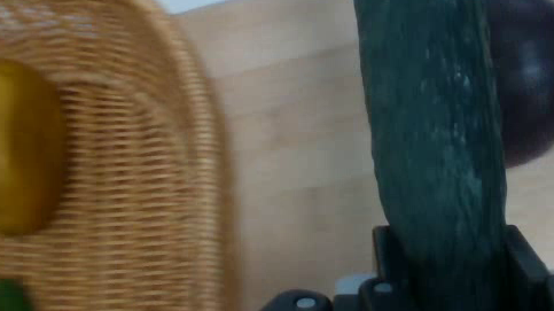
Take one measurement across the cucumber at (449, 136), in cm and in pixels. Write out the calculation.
Physical span ≈ 3.3 cm
Endpoints: (371, 149), (499, 129)
Span in pixels = √((499 - 371)² + (149 - 129)²) = 130 px
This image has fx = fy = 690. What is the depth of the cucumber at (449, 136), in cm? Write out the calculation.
Distance from the camera = focal length × physical span / span in pixels = 690 × 3.3 / 130 = 17.5 cm
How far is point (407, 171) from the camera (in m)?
0.171
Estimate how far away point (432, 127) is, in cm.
16.7
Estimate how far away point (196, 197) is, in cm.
35.7
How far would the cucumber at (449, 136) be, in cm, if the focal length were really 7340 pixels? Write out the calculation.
Distance from the camera = focal length × physical span / span in pixels = 7340 × 3.3 / 130 = 186.3 cm
